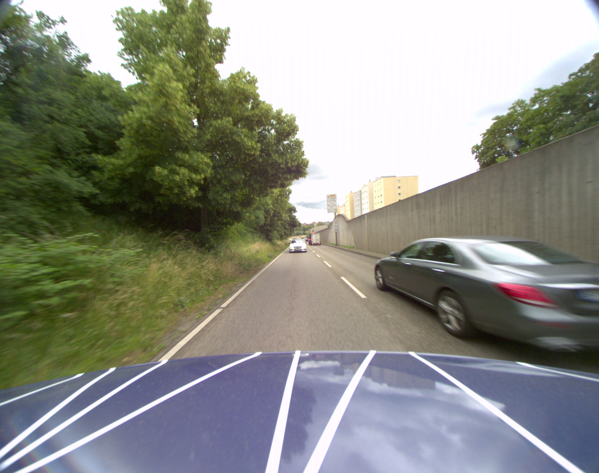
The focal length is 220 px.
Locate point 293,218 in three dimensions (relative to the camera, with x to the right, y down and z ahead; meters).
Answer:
(-1.26, -3.71, 47.79)

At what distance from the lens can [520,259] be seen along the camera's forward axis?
2.51 metres

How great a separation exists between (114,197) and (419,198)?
1239cm

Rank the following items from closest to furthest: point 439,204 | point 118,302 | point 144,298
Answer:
1. point 118,302
2. point 144,298
3. point 439,204

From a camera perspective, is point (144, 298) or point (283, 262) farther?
point (283, 262)

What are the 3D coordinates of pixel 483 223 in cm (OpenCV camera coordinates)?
(569, -38, 693)

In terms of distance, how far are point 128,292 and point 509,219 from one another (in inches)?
377

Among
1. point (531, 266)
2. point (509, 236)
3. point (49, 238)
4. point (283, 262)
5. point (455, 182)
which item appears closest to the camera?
point (531, 266)

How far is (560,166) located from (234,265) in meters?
10.4

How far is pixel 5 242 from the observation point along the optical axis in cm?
401

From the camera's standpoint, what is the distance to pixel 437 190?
9.10 metres

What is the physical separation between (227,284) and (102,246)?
3682 mm

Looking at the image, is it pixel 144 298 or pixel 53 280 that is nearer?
pixel 53 280

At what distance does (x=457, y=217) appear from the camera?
8.05 m

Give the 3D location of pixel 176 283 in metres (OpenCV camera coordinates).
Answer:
(-3.49, 1.35, 6.24)

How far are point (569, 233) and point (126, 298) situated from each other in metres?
9.16

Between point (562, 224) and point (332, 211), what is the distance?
29.3 meters

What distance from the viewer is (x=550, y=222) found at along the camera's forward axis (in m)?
5.07

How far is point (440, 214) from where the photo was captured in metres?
9.09

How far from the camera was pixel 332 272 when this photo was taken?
1014 cm

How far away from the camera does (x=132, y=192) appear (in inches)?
308

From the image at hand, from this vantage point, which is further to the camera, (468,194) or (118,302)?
(468,194)

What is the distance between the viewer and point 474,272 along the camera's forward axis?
3.38m
